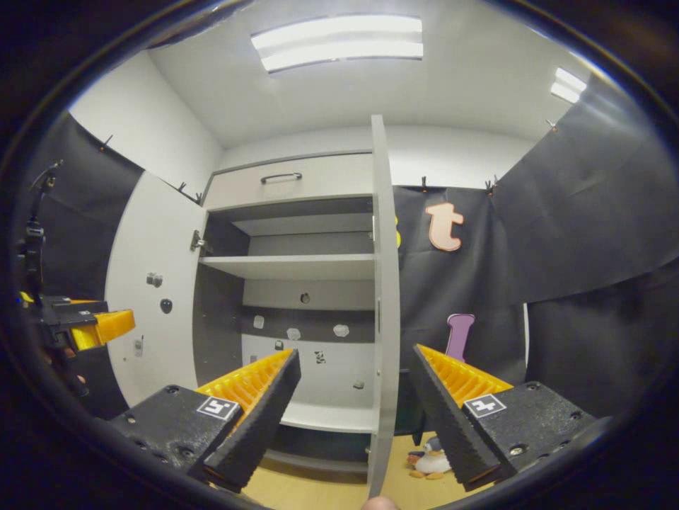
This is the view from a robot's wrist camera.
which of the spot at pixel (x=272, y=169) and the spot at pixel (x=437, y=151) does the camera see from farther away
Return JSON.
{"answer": "spot at pixel (x=437, y=151)"}

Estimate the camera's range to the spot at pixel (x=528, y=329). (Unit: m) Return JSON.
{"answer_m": 0.652}

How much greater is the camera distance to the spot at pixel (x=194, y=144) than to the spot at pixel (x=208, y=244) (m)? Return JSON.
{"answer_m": 1.042}

